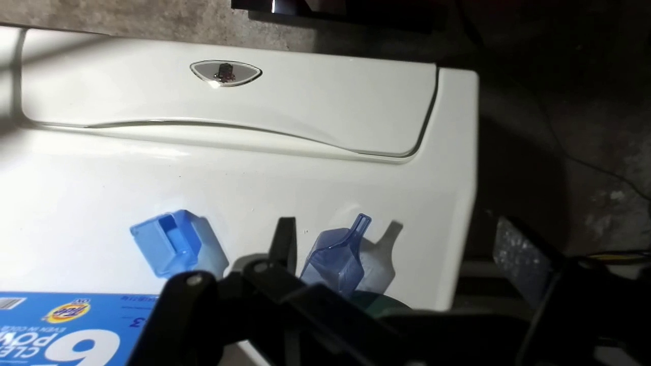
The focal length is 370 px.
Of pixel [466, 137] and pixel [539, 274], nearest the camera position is pixel [539, 274].
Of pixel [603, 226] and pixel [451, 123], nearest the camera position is pixel [451, 123].
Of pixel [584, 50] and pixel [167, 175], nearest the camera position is pixel [167, 175].
